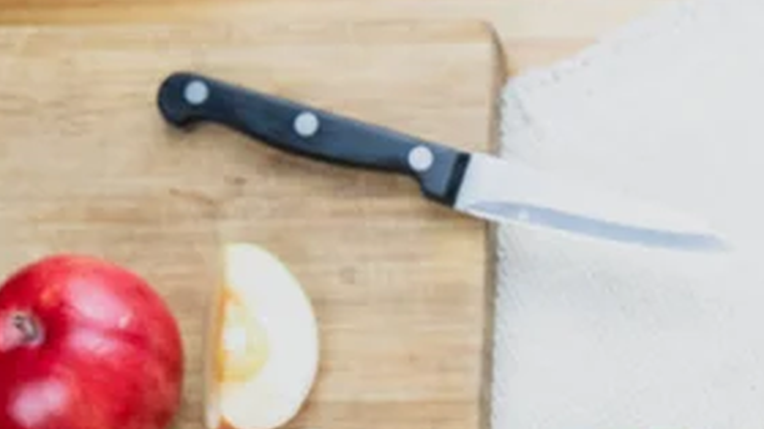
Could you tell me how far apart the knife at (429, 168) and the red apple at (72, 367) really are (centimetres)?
13.5
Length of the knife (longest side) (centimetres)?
19.2
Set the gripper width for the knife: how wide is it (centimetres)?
1.7
